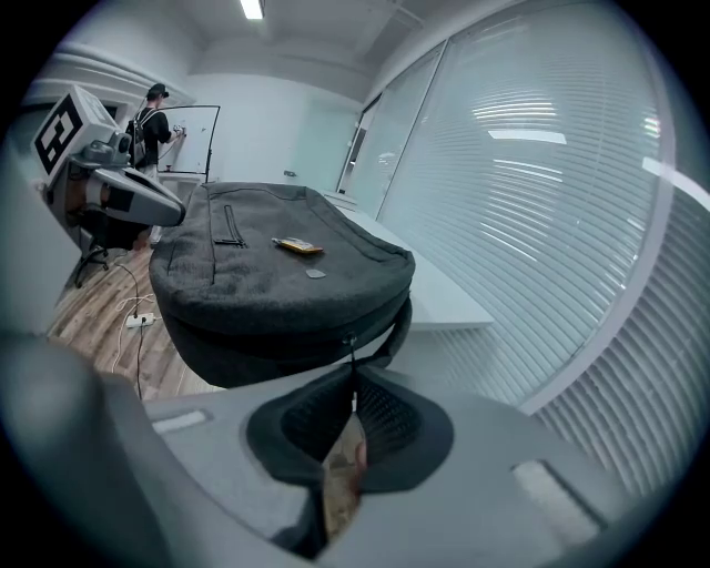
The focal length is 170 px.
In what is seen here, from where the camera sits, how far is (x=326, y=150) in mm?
2293

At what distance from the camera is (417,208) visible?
0.72 m

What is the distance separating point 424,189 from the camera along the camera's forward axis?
0.69m

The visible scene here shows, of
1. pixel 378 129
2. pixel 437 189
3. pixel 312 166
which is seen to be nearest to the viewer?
pixel 437 189

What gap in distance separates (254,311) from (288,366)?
39 millimetres

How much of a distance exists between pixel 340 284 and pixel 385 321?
0.06m

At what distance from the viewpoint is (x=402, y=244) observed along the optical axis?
0.69 metres

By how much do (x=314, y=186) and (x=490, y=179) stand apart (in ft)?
9.19

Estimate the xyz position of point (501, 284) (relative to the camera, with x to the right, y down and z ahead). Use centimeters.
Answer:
(39.0, 0.4, 36.7)

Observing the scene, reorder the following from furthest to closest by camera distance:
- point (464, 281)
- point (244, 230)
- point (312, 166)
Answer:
1. point (312, 166)
2. point (464, 281)
3. point (244, 230)

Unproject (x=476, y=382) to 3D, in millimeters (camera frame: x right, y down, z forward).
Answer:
(342, 284, 376)

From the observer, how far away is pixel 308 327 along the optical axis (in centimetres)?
9.3

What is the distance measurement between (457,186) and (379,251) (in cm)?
51.7

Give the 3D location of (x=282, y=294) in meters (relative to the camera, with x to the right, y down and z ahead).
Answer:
(-0.065, 0.010, 0.139)

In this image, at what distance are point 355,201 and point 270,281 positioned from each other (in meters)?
1.11

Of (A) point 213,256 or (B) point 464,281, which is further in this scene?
(B) point 464,281

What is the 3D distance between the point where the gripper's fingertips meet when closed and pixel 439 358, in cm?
53.8

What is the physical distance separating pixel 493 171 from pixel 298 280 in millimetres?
648

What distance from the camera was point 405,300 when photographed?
6.94 inches

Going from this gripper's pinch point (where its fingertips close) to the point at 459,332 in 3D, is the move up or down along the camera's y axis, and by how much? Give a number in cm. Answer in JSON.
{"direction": "down", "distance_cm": 10.1}

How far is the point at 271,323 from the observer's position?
0.08m

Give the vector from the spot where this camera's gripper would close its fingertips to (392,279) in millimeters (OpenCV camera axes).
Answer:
(40, -57, 46)

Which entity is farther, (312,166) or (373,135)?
(312,166)

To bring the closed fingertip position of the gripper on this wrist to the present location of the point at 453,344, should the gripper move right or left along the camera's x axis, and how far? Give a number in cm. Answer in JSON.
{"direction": "right", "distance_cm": 31.7}

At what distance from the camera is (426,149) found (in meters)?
0.68

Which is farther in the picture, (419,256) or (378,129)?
(378,129)

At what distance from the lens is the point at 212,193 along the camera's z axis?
239 millimetres
